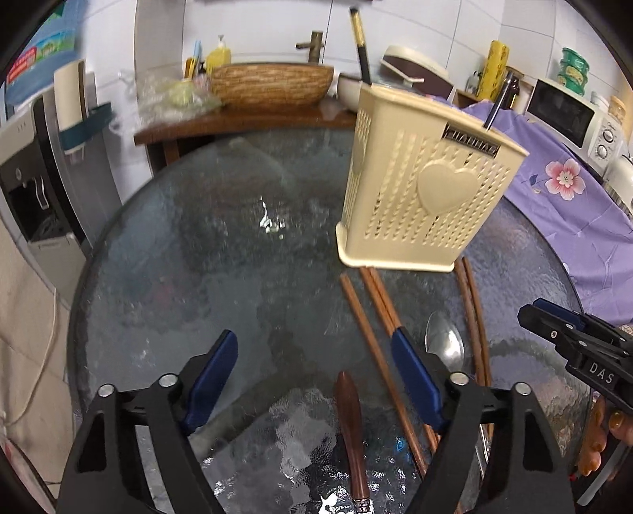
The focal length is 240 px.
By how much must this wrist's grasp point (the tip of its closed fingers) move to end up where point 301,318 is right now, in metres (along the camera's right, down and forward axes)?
(-0.012, 0.007, 0.062)

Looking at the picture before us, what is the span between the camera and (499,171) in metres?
0.142

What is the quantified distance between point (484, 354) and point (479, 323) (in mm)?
34

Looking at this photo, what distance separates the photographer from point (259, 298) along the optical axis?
20.0cm

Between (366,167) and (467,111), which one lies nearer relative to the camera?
(366,167)

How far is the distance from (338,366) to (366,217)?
0.385 feet

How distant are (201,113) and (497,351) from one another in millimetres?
803

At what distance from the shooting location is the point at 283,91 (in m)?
0.517

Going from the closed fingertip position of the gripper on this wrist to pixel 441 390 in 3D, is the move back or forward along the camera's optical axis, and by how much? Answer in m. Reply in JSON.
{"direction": "back", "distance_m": 0.064}

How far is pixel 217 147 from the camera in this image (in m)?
0.392

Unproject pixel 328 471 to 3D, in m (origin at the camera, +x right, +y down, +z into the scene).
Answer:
(0.008, 0.135, 0.116)

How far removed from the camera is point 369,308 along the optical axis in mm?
205

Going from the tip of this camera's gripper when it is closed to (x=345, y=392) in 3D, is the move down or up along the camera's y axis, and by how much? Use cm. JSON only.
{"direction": "down", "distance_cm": 4.9}

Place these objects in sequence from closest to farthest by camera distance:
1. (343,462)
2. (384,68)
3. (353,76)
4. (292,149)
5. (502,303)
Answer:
(343,462), (502,303), (292,149), (353,76), (384,68)

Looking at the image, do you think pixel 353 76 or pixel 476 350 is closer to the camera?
pixel 476 350

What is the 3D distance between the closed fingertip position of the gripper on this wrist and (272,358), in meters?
0.059

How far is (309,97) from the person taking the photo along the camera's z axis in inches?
22.58

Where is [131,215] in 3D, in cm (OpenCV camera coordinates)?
(-24.6, -6.7, 25.0)

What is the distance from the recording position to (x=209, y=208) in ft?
0.888

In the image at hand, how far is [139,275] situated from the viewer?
196 mm

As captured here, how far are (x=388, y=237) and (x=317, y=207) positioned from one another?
115 millimetres

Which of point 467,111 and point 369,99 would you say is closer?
point 369,99

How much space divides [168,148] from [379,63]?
2.978ft

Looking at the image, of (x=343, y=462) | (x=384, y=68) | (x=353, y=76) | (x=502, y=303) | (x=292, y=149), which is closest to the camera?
(x=343, y=462)

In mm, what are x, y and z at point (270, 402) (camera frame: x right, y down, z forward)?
(-32, 94, 146)

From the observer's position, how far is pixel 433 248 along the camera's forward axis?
0.712 ft

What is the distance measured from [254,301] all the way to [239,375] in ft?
0.211
